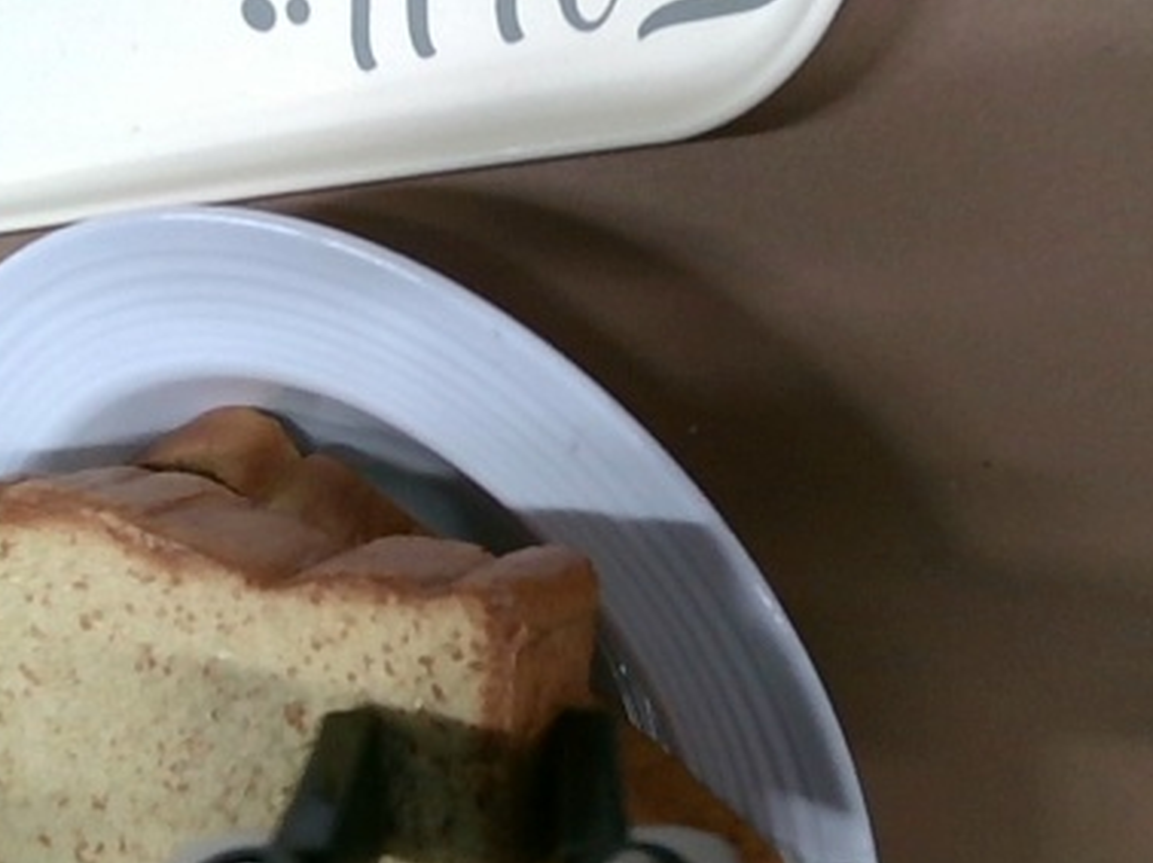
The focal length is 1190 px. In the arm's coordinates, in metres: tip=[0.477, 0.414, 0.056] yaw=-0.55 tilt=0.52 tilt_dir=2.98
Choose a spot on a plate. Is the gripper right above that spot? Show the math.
Plate: pixel (123, 324)
Where the gripper would land: (468, 772)
Offset right in the image ≈ -0.085 m
Offset up in the image ≈ 0.047 m
Image right, in the arm's axes = (cos(yaw), sin(yaw)) = (cos(-0.55), sin(-0.55)) = (0.853, -0.523)
Image up, in the arm's axes = (-sin(yaw), cos(yaw)) = (0.523, 0.853)
Move = offset right × image right + offset up × image up = -0.085 × (0.853, -0.523) + 0.047 × (0.523, 0.853) = (-0.048, 0.085) m
Goal = tip + move = (0.477, 0.414) + (-0.048, 0.085) = (0.429, 0.499) m
Length of the move = √((-0.048)² + 0.085²) = 0.098 m
Lined up (within 0.02 m)? 0.098 ≥ 0.02, so no
